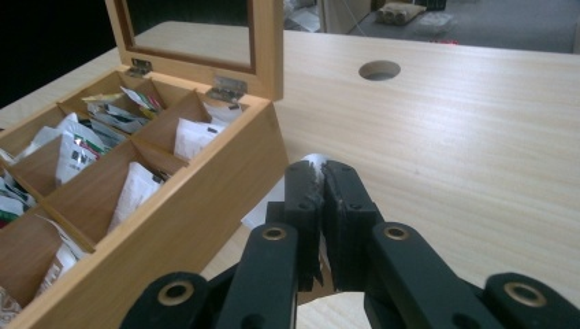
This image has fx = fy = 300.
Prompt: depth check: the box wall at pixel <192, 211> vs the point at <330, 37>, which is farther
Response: point at <330, 37>

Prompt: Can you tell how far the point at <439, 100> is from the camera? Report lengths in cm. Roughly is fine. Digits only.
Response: 31

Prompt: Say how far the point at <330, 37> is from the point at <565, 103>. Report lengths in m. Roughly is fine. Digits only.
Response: 0.30

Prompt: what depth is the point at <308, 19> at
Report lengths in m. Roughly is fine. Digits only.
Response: 2.08

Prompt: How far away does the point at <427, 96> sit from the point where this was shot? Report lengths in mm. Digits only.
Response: 316

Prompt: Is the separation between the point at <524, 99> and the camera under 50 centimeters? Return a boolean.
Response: True

